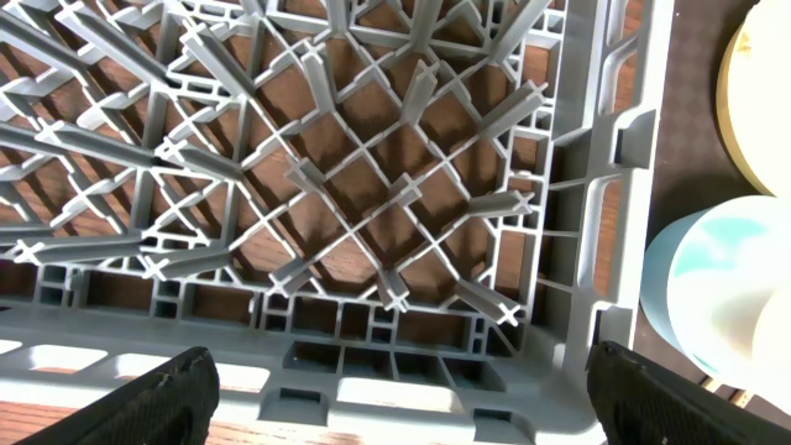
I'm trying to figure out the layout here. Is the grey dishwasher rack at x=371, y=210 on the left or the right of the light-blue bowl at x=729, y=298 in the photo? Return JSON. Answer: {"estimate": "left"}
Is the grey dishwasher rack at x=371, y=210 located up or down from the light-blue bowl at x=729, y=298, as seen in the picture? Return JSON. Answer: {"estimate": "up"}
Does a forward translation of 0.075 meters carry the gripper's fingertips past the point level with the light-blue bowl at x=729, y=298? Return JSON. Answer: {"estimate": false}
Does a forward move of 0.096 meters leave the gripper's fingertips short of the grey dishwasher rack at x=371, y=210? Return JSON. Answer: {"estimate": true}
